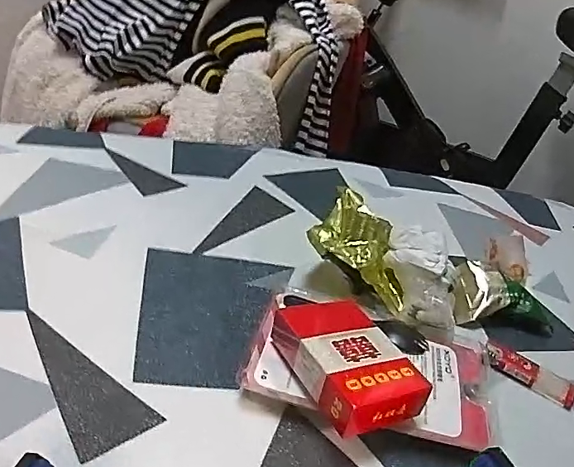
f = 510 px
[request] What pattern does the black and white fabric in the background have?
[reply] Stripes
[request] The red box @ (350, 371) and the exercise bike @ (552, 106): distance? In cm, please. Just the number.
[reply] 101.2
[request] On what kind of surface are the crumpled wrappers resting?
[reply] They are resting on a flat tabletop.
[request] which one is more distant the red box @ (350, 371) or pixel (467, 246)
[reply] pixel (467, 246)
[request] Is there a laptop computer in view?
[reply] No, there is no laptop computer in view.
